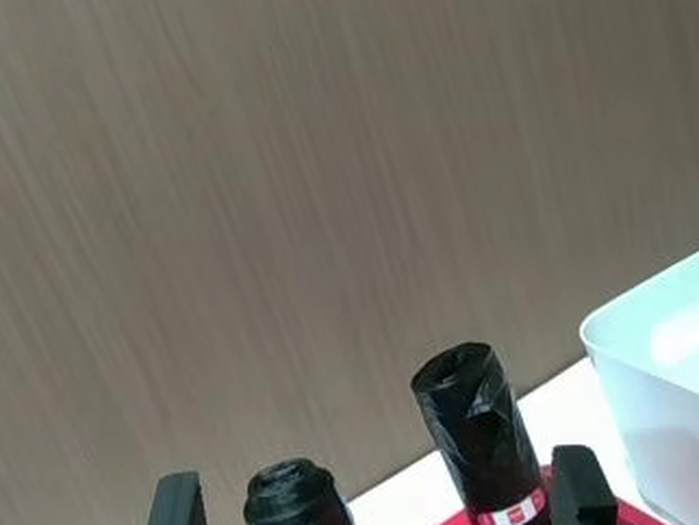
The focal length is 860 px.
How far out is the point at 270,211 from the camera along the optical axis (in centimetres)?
55.5

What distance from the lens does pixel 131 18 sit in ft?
1.621

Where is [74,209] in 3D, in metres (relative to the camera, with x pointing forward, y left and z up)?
(0.501, 0.162, 0.032)

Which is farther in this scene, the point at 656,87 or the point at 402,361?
the point at 656,87

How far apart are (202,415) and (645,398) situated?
0.274 metres

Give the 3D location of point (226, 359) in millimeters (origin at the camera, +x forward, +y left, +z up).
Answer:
(560, 80, -62)

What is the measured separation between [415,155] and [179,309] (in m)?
0.193

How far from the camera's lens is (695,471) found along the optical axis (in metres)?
0.445

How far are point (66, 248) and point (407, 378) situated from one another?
0.259 metres

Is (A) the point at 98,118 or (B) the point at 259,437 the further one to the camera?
(B) the point at 259,437

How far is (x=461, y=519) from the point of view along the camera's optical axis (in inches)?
17.74

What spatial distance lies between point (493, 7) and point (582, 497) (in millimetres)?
492

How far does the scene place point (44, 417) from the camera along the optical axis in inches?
20.28

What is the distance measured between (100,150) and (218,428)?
19.6 centimetres

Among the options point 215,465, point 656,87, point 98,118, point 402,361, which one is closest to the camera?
point 98,118

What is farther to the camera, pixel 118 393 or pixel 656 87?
pixel 656 87

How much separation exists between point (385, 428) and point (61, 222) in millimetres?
272

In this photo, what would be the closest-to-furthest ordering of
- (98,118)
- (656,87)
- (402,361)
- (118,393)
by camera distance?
(98,118), (118,393), (402,361), (656,87)

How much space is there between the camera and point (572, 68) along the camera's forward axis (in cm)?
63.8

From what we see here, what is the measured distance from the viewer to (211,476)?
22.44 inches

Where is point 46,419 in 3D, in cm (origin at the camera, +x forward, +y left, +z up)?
(51.6, 18.1, -9.4)

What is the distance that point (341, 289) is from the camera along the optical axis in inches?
23.17

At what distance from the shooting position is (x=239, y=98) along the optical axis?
532 mm
